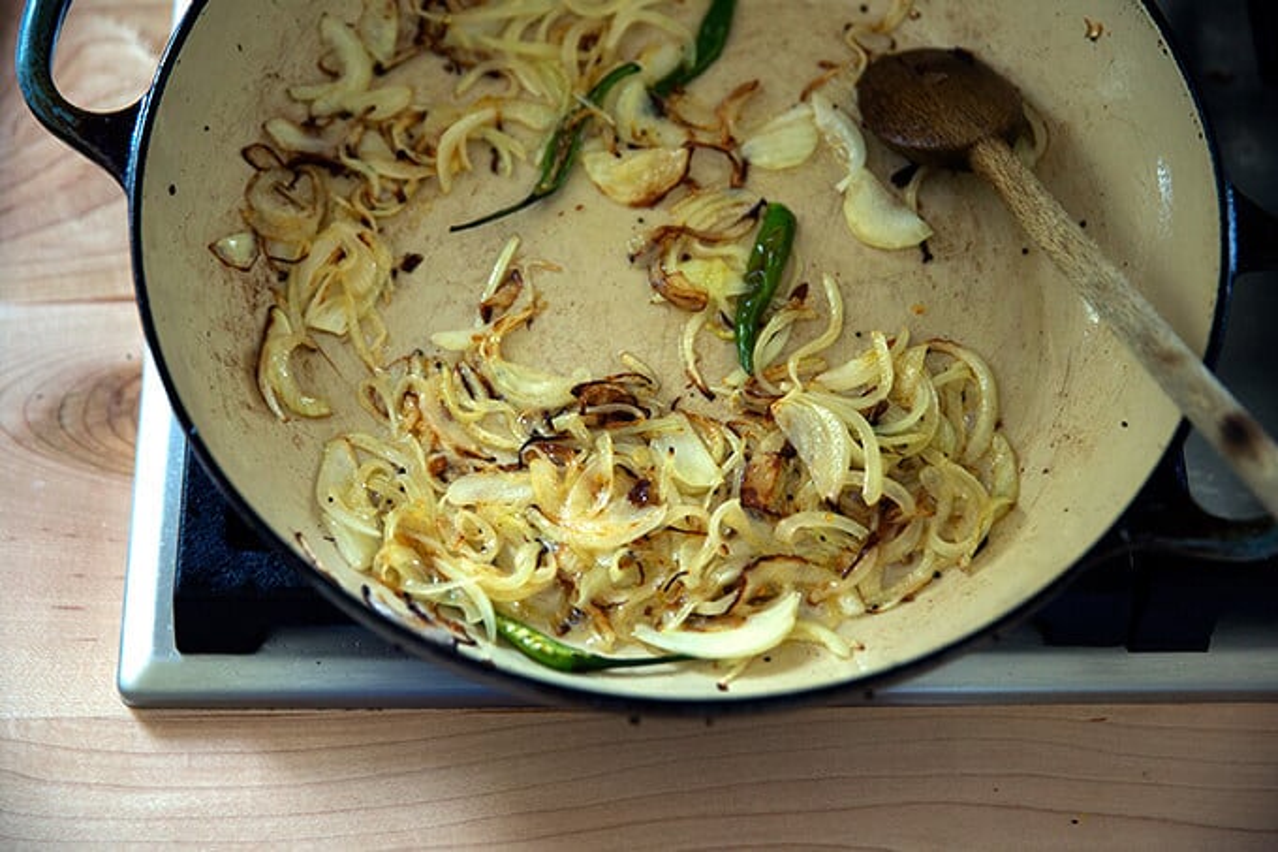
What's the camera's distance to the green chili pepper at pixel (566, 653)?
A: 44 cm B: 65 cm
B
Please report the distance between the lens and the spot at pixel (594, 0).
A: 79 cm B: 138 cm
A
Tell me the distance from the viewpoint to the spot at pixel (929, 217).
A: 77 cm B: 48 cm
A
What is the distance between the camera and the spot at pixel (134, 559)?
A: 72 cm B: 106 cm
A
